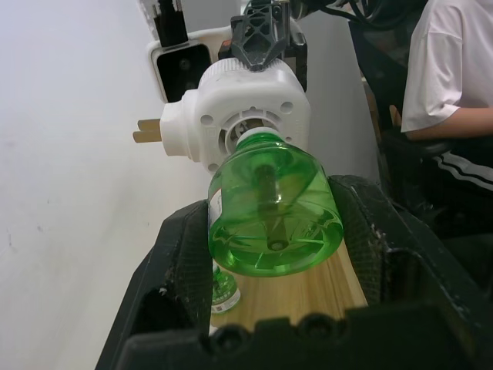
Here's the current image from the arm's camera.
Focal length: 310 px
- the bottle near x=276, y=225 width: 4.0 centimetres
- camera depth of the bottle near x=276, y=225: 9.1 centimetres
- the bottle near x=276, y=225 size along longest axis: 5.7 centimetres
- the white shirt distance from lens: 71.5 centimetres
